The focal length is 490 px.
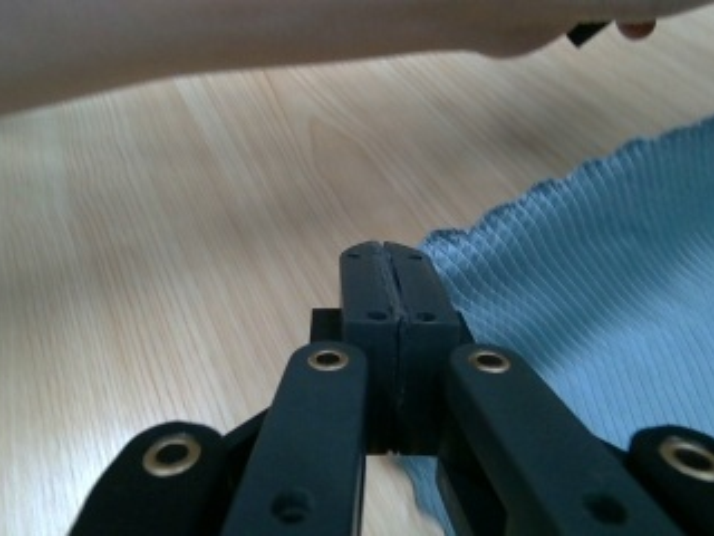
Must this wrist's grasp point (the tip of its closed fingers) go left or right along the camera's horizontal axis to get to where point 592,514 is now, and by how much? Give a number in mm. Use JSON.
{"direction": "right", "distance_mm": 18}

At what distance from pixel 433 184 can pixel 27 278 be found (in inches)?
5.94

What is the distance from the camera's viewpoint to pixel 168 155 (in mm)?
197

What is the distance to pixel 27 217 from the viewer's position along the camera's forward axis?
0.571ft

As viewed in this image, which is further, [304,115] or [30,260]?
[304,115]

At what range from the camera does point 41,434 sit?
13.0 centimetres

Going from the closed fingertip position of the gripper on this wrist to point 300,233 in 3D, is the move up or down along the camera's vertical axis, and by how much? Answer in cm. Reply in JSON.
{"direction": "up", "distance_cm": 1.9}

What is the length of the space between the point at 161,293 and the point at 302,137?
91 millimetres

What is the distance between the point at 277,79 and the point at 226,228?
9.6 centimetres

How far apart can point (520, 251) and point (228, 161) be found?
118 millimetres

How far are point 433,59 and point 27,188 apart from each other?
0.20 meters

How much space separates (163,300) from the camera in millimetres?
157

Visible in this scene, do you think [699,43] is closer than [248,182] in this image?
No

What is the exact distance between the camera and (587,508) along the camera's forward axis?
1.88 inches

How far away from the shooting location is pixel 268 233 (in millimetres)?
176

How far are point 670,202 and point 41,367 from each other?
0.716ft

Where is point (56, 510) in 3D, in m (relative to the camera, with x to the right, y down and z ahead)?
(-0.076, 0.061, 0.119)

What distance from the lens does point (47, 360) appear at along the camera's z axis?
0.466 feet

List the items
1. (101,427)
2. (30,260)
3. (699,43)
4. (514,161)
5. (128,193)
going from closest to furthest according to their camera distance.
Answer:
1. (101,427)
2. (30,260)
3. (128,193)
4. (514,161)
5. (699,43)

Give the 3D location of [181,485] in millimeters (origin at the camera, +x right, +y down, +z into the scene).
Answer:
(-19, 23, 51)

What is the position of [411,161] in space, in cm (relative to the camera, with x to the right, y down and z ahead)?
(2.2, -4.4, 20.2)

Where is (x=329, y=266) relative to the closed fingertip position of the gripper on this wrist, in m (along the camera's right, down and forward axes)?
(-0.015, -0.007, 0.056)

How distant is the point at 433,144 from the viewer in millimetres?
209

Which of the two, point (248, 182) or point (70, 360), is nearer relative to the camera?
point (70, 360)

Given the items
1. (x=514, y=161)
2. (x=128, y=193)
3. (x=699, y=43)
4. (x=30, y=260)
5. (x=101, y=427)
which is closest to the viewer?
(x=101, y=427)

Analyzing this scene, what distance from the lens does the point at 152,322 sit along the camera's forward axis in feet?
0.50

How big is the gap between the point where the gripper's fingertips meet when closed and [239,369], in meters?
0.06
